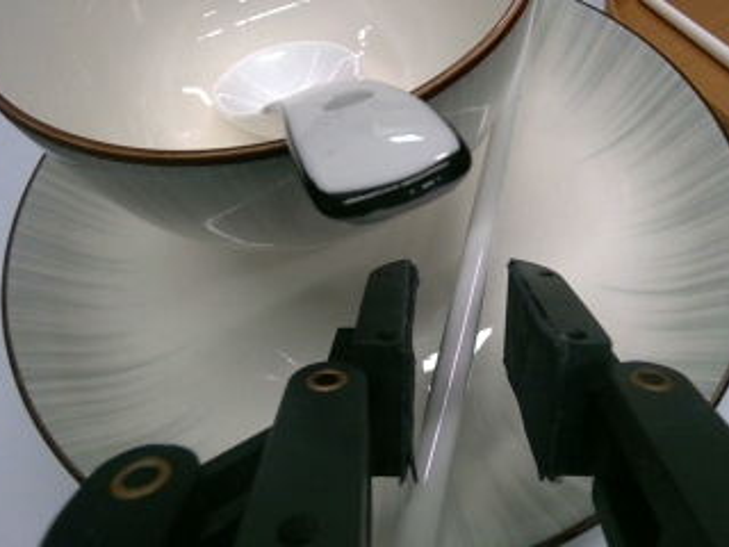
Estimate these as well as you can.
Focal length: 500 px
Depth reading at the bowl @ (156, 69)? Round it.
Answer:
Along the camera's viewing axis, the bowl @ (156, 69) is 13 cm out.
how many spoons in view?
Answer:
There is one spoon.
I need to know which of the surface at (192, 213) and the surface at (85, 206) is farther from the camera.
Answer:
When the surface at (192, 213) and the surface at (85, 206) are compared by camera distance, the farther is the surface at (85, 206).
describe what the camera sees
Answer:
A dark two-finger gripper straddles a thin white stick lying in a large pale dish with a dark rim, next to a brown-rimmed bowl with a white spoon in it.
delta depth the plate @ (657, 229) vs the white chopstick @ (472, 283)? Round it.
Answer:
With the white chopstick @ (472, 283) set to zero depth, the plate @ (657, 229) sits at 4 cm.
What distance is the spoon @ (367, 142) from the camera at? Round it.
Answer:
The spoon @ (367, 142) appears at a camera distance of 5 cm.
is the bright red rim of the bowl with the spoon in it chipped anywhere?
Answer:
That bowl's rim is brown, not bright red, and no chips are visible on the part in view.
